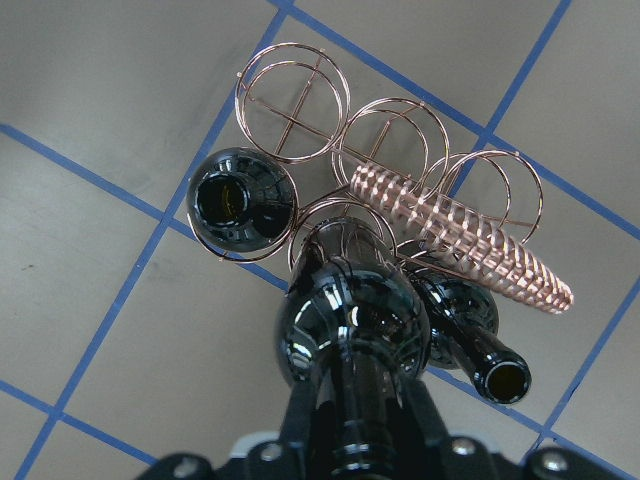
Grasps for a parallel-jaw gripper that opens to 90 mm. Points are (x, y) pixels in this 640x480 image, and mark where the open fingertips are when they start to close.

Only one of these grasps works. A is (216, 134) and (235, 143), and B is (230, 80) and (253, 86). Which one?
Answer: B

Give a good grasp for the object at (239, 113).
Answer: [[225, 86], [254, 90]]

